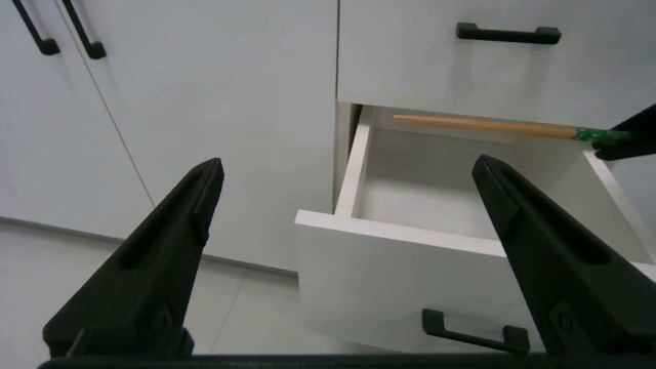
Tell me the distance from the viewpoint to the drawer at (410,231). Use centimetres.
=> around 29.5 centimetres
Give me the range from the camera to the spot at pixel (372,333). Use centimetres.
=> around 42.2 centimetres
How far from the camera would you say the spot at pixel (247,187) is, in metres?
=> around 0.591 metres
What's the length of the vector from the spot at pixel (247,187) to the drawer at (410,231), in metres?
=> around 0.366 metres
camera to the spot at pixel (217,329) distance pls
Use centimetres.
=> around 74.2 centimetres
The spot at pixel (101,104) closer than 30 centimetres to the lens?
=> no
